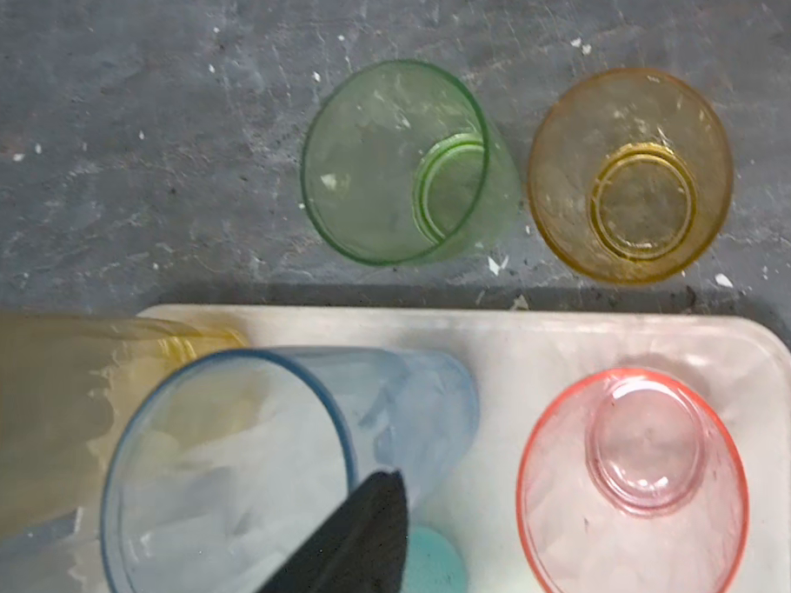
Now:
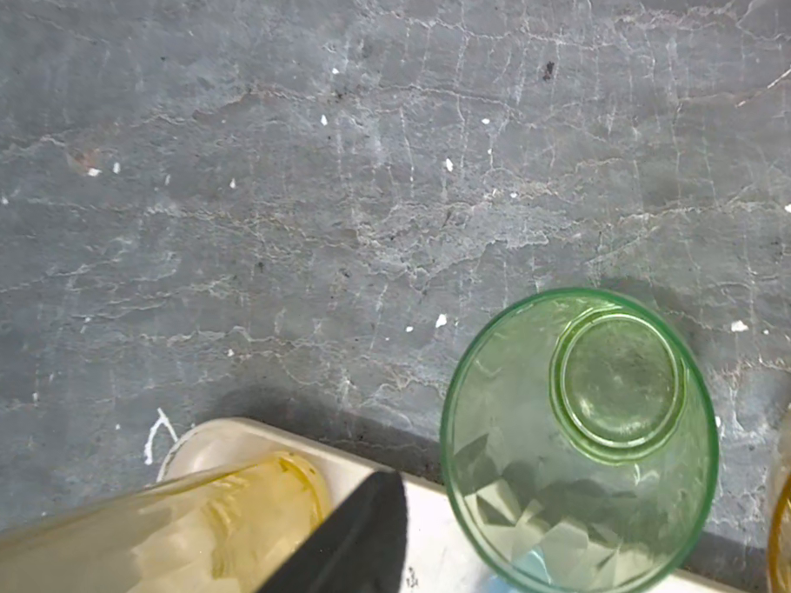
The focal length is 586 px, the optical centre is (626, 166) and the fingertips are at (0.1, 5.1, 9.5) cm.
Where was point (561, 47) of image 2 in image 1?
out of view
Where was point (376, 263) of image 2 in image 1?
[268, 164]
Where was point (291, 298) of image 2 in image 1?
[201, 209]
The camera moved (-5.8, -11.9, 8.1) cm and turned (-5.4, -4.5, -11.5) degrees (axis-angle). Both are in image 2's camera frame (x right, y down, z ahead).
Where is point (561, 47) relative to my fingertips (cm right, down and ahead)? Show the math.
In image 1: out of view, so can't triangulate
Estimated depth ~ 28.2 cm
Right of the camera ~ -3.1 cm
Down from the camera ~ -5.4 cm
Offset = (right, down, depth) - fingertips = (-3.1, -5.4, 28.2) - (0.1, 5.1, 9.5) = (-3.2, -10.5, 18.7) cm
Would closing now pinch that exact spot? no
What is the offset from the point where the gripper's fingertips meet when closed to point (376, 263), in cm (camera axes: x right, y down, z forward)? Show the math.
In image 1: (268, 164)
Lens distortion: small
Without the rotation = (268, 164) rotated by (5.4, 4.5, 11.5) degrees = (338, 46)
Disparity in y = 46 - 263 = -217 px
Pixels from centre = 46 - 166 = -120 px
Depth = (focal length * move down - pixels from centre * move ahead) / disparity = (586 * (-11.9) - (-120) * 8.1) / (-217) = (-6973.4 - (-972)) / (-217) = -6001.4 / (-217) = 27.7 cm
Right of the camera ~ -11.7 cm
Down from the camera ~ 4.3 cm
Offset = (right, down, depth) - fingertips = (-11.7, 4.3, 27.7) - (0.1, 5.1, 9.5) = (-11.8, -0.8, 18.2) cm
Would closing now pinch that exact spot? no
